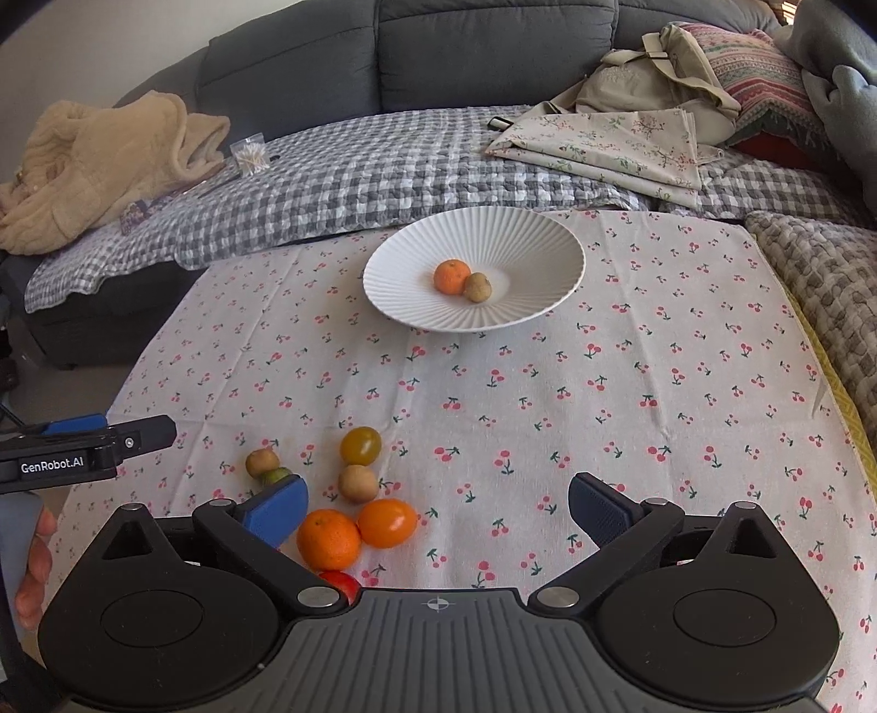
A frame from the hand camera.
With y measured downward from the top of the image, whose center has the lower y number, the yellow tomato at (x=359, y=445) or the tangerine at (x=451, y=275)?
the tangerine

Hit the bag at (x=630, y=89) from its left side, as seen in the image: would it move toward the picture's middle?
no

